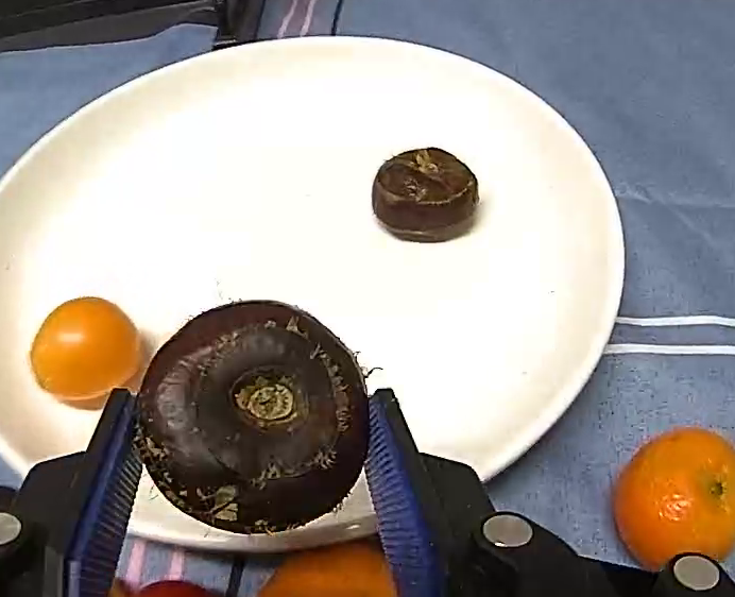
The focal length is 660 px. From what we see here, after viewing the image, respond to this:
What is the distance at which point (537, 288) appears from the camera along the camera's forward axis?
0.24m

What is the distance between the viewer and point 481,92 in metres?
0.29

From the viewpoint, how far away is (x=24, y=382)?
21.1 cm

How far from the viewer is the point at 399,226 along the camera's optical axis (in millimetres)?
253

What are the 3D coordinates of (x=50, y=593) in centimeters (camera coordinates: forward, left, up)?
(6.6, 3.6, -3.6)

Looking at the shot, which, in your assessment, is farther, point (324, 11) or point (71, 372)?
point (324, 11)

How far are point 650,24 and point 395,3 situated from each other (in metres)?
0.17

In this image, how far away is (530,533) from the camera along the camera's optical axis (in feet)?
0.27

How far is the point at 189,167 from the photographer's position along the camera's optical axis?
299 mm

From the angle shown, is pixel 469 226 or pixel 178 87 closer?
pixel 469 226

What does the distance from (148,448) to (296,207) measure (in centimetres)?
18.3

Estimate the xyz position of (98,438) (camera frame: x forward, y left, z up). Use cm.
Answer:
(9.6, 4.2, -2.3)

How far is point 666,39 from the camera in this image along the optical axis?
358mm

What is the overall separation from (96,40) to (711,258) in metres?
0.41

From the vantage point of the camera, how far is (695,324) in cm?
22.9

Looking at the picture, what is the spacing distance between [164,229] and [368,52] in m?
0.14

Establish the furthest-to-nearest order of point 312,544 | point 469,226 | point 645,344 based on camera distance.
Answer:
1. point 469,226
2. point 645,344
3. point 312,544

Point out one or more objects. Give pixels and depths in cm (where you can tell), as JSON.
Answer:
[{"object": "small orange tomato", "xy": [87, 350], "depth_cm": 19.5}, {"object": "dark brown water chestnut", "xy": [254, 416]}]
